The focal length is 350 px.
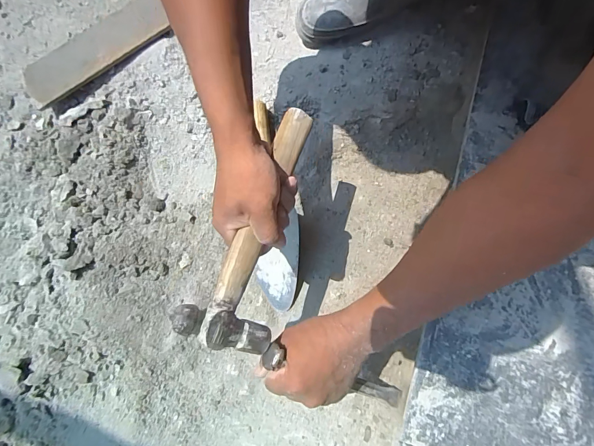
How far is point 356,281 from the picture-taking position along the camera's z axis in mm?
507

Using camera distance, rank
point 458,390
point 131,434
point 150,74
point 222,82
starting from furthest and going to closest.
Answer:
point 150,74 → point 131,434 → point 458,390 → point 222,82

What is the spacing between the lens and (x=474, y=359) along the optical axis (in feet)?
1.266

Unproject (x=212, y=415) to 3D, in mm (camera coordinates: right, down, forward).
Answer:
(-117, 265, 478)

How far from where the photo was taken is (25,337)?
0.489 meters

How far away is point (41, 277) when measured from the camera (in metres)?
0.501

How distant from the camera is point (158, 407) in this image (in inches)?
18.54

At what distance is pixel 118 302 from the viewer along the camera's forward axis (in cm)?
46.9

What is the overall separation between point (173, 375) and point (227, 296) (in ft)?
0.796

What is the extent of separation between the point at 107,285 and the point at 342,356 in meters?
0.332

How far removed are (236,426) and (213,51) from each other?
46.4 cm

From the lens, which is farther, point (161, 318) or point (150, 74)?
point (150, 74)

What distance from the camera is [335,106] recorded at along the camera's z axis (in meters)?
0.534

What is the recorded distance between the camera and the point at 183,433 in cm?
47.1

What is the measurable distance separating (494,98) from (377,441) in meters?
0.476

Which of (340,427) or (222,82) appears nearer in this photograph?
(222,82)

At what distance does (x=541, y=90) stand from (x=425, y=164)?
16.8cm

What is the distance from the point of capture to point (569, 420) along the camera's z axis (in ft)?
1.219

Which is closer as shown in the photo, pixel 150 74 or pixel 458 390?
pixel 458 390

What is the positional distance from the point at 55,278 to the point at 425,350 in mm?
501

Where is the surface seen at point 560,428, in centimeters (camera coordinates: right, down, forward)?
(28.2, 22.0, 37.1)

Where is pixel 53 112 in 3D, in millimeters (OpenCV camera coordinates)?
(-421, -191, 599)

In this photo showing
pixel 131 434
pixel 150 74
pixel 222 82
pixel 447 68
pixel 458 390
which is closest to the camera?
pixel 222 82
